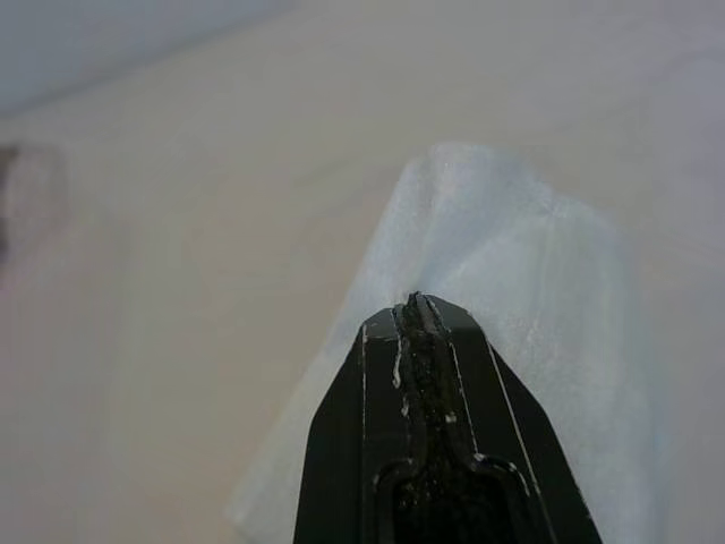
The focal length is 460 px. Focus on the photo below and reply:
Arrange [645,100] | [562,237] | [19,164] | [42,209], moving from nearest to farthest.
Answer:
[562,237] → [645,100] → [42,209] → [19,164]

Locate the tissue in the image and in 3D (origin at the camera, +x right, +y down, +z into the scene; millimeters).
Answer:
(509,283), at (36, 3, 118)

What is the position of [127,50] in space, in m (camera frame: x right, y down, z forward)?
(-0.435, -0.403, 0.839)

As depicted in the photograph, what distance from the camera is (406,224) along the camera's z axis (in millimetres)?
123

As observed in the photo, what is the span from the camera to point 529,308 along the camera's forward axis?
117mm

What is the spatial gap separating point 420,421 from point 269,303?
18.0 cm

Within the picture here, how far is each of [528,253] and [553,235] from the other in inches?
0.84

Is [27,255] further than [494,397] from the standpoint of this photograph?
Yes

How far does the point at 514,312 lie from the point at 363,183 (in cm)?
19.7

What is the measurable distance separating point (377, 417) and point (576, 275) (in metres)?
0.09

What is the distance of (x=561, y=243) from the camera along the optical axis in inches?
5.62

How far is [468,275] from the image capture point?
115 mm

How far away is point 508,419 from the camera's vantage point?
0.06m

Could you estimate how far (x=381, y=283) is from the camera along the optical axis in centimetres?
11.8

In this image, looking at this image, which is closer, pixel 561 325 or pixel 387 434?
pixel 387 434

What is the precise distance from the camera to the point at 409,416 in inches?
2.50

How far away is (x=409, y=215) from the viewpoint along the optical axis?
0.12 meters

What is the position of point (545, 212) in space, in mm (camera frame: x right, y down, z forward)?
(61, -20, 157)
